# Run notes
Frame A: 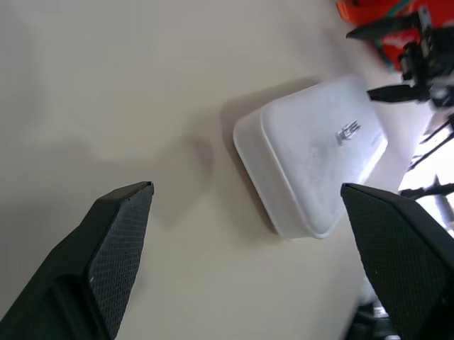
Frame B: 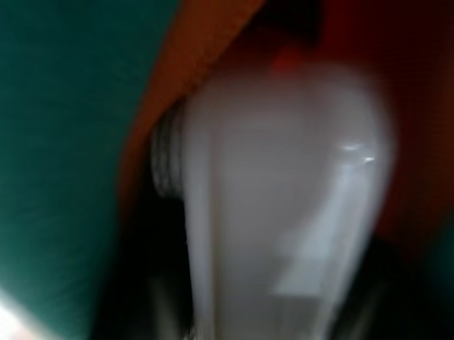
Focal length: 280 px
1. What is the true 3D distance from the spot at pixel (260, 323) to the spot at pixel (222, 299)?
1.0 centimetres
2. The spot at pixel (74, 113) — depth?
4.0 centimetres
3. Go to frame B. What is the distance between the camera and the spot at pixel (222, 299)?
5.8 centimetres
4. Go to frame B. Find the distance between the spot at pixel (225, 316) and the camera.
6.0 centimetres
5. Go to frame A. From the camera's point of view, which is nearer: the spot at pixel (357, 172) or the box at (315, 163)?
The box at (315, 163)
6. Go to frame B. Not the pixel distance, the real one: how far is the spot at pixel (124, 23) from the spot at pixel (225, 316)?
5.8 centimetres
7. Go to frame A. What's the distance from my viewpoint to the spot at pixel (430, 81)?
29.0 centimetres
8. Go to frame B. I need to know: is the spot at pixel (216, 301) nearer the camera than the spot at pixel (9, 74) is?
No
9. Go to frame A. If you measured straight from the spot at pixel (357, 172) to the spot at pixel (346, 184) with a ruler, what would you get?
12.8 centimetres
